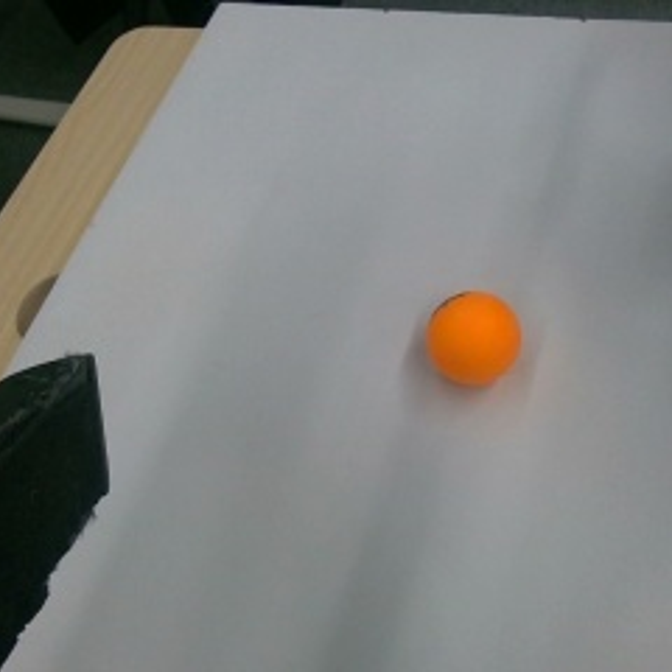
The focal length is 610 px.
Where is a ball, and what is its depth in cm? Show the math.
Position in the image: (474, 337)
Edges: (427, 340), (522, 340)
Size in pixels = 522 − 427 = 95 px
Real size ≈ 3.9 cm
Distance from the camera = focal length × real size ÷ size in pixels = 610 × 3.9 ÷ 95 = 25.0 cm
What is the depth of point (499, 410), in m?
0.27
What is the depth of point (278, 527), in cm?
26.5
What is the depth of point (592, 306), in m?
0.28
